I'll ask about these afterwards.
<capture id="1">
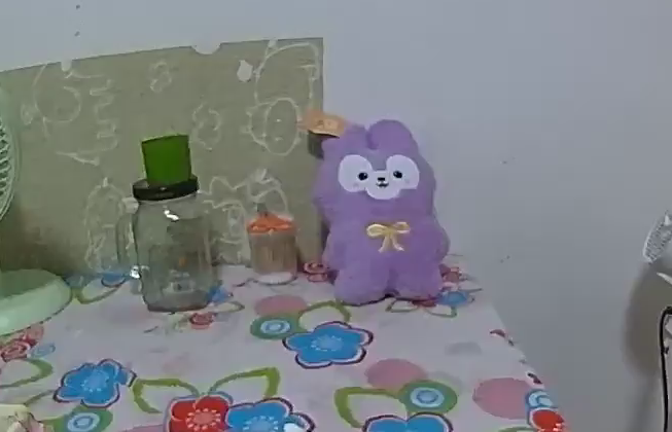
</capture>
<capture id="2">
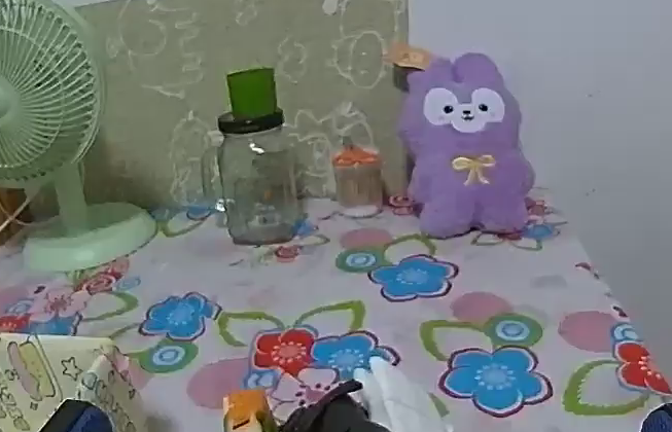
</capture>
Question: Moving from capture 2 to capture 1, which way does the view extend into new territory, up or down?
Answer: Up

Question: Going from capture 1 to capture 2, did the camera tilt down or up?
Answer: Down

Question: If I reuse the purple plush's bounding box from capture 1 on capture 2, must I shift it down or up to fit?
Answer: Up

